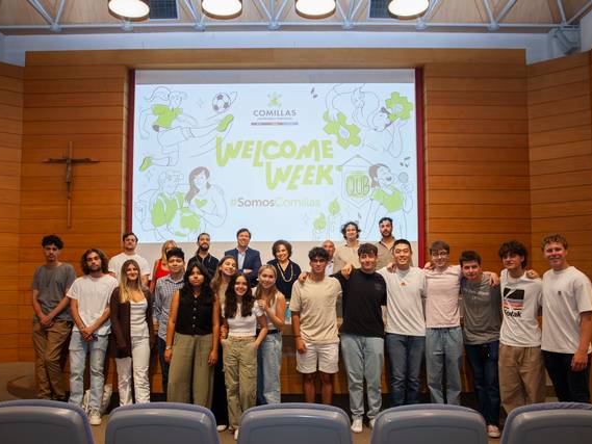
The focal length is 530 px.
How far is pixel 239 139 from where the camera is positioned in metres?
7.34

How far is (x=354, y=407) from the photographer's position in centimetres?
424

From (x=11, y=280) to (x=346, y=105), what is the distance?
5.16 meters

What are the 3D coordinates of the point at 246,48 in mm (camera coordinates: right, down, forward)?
(-699, -2430, 7411)

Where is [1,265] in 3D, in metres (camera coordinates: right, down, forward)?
(-3.96, 0.59, 7.04)

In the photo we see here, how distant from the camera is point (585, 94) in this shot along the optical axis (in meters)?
7.04

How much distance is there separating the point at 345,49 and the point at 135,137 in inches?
125

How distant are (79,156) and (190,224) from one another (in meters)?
1.79

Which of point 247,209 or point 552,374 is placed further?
point 247,209

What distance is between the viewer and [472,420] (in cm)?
170

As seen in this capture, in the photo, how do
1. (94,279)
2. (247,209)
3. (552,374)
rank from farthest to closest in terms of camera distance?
(247,209), (94,279), (552,374)

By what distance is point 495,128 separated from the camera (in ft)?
24.0

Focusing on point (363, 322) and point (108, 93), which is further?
point (108, 93)

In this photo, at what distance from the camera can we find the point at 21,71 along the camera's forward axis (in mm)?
7341

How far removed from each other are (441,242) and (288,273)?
1.62 m

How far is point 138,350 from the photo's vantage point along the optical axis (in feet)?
14.5

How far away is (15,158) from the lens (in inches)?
284

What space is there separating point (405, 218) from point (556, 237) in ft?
11.8

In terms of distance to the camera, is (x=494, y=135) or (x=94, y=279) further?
(x=494, y=135)

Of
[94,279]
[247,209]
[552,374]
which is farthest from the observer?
[247,209]

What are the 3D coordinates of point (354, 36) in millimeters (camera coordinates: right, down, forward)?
(859, -2735, 7863)

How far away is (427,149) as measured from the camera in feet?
23.9

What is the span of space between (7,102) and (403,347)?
622 centimetres
